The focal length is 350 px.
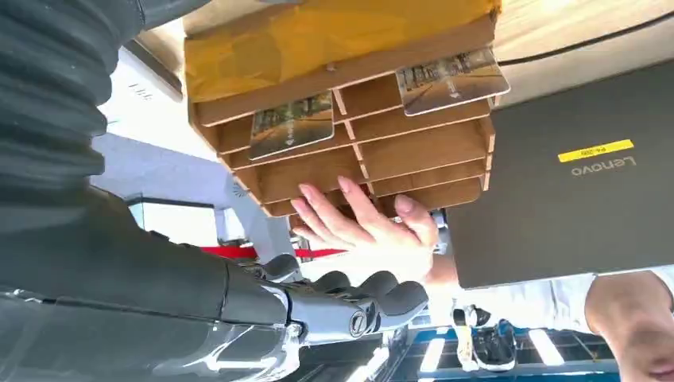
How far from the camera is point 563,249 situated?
361mm

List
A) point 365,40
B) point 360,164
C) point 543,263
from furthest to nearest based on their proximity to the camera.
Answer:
point 543,263
point 360,164
point 365,40

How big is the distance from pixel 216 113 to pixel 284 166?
0.314 ft

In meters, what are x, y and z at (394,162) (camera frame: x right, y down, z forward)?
(0.048, -0.026, 0.288)

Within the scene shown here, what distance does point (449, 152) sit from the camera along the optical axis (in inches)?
10.98

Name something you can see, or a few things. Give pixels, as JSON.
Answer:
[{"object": "grey laptop", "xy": [571, 183]}]

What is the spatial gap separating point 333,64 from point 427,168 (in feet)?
0.386

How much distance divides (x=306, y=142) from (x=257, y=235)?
140.2 centimetres

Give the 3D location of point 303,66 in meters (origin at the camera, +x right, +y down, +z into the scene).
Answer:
(-0.022, -0.081, 0.218)

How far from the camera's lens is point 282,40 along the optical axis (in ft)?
0.730

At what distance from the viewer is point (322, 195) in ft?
1.006

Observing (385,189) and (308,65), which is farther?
(385,189)

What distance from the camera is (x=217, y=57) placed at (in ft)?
0.763

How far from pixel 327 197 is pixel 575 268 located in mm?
267

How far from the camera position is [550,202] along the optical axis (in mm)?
380

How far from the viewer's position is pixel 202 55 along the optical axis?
0.235m

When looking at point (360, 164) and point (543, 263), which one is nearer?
point (360, 164)

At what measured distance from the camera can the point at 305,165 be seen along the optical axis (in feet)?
1.025
